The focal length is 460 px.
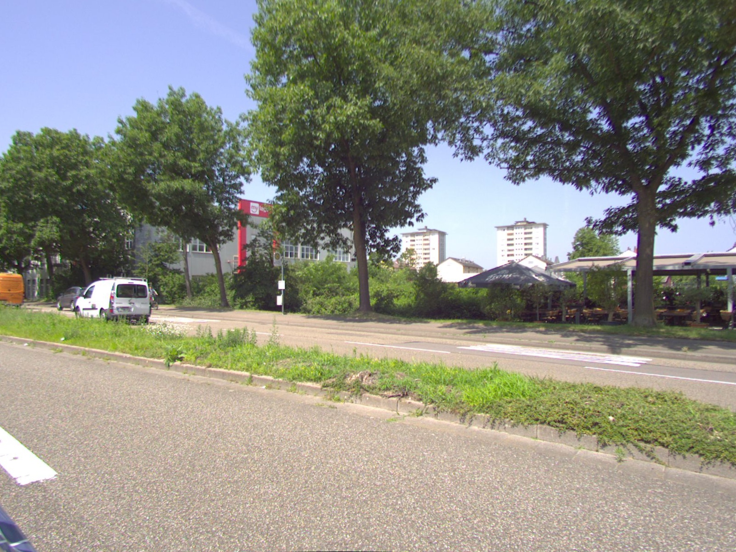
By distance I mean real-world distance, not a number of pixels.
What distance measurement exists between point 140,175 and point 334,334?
19.3 m

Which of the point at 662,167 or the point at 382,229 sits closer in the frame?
the point at 662,167

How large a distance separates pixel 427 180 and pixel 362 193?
331cm

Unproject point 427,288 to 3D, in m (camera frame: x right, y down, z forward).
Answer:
(3.35, 0.67, 26.59)

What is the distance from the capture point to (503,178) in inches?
776

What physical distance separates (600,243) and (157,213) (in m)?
61.6

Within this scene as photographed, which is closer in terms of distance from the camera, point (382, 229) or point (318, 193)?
point (318, 193)

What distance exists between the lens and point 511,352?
37.3 feet

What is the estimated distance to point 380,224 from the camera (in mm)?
22195

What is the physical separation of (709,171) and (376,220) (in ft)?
41.0

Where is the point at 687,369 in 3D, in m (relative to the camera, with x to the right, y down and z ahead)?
(6.21, 1.77, 9.29)

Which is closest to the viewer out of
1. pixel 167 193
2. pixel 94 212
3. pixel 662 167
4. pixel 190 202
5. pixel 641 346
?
pixel 641 346

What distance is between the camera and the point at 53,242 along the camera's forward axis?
3778 centimetres

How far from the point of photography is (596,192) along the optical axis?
691 inches

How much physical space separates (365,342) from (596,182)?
11.2 m

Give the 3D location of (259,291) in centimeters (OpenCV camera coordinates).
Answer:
(-779, 112, 3253)

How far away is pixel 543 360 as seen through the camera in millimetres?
9740

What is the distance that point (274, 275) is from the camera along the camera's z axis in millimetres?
35500

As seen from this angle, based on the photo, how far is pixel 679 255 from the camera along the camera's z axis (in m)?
26.1

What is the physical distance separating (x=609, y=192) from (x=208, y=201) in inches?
842

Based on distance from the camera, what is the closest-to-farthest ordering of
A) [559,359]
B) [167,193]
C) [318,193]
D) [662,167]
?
[559,359]
[662,167]
[318,193]
[167,193]

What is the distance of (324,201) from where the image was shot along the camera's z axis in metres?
22.2
